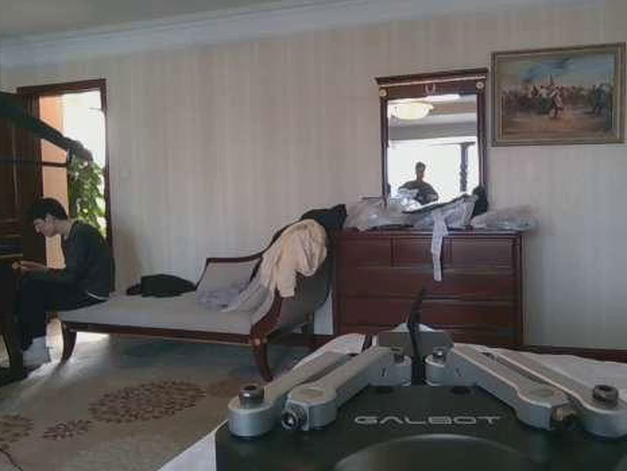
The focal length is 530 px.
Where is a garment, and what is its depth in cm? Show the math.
Location: (88, 271)
Endpoints: (70, 284), (87, 224)
Apparent span = sqrt((87 - 70)^2 + (284 - 224)^2) = 62 px
Physical span ≈ 41.7 cm
Depth = focal length * physical span / apparent span = 530 * 41.7 / 62 = 356.5 cm
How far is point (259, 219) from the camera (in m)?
4.03
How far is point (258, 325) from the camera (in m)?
3.19
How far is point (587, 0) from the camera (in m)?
3.29
